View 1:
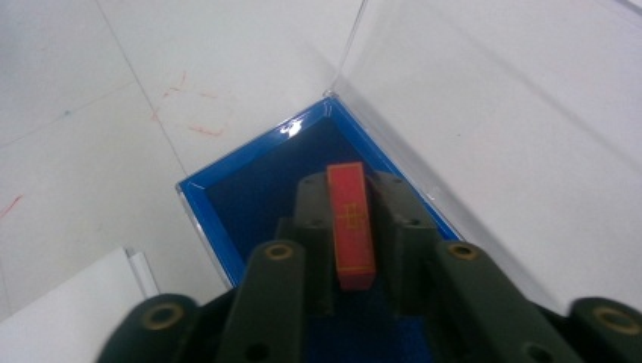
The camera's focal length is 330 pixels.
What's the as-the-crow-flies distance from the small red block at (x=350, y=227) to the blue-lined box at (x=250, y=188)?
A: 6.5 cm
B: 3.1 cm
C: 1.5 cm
A
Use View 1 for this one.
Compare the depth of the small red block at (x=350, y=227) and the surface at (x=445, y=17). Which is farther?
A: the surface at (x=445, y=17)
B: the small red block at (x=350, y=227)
A
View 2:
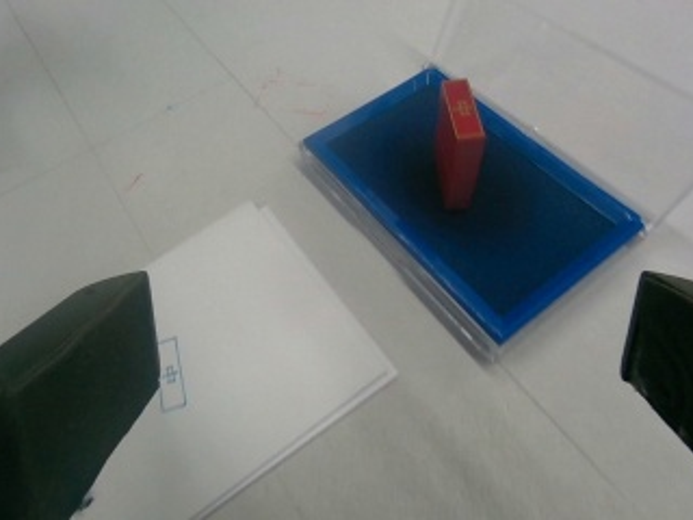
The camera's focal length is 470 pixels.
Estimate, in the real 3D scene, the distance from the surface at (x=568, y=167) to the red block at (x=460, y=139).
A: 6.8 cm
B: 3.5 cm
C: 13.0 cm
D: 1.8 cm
A
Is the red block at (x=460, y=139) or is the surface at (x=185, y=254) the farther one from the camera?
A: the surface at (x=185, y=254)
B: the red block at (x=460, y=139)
A
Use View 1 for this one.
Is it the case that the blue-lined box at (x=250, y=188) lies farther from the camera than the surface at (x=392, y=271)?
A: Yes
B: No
A
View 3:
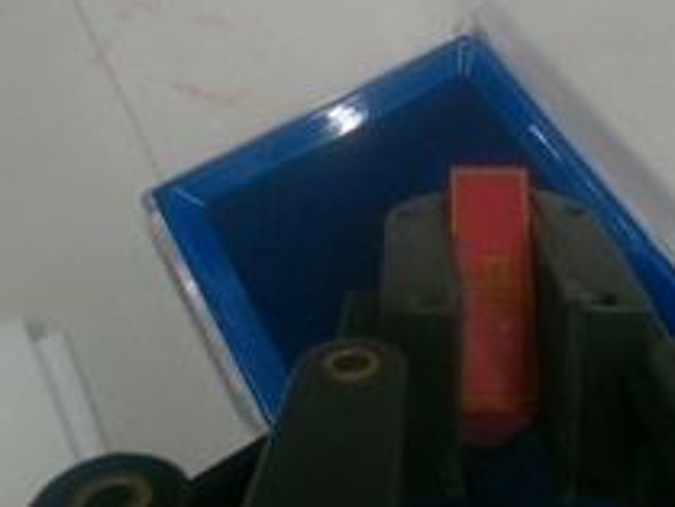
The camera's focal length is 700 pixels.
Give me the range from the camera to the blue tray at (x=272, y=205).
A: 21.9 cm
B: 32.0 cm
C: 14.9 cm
C
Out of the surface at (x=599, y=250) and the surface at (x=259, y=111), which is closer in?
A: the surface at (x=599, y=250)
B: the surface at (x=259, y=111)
A
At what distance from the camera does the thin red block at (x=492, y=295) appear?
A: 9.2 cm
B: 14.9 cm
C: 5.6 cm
A
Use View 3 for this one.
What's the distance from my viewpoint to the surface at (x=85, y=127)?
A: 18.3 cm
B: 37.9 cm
A
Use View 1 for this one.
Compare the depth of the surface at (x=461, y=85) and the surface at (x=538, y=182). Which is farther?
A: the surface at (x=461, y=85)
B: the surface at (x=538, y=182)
A
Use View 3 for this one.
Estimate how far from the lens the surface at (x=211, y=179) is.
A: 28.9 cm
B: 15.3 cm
B
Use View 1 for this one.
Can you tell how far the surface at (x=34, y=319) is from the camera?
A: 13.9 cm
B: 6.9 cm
A
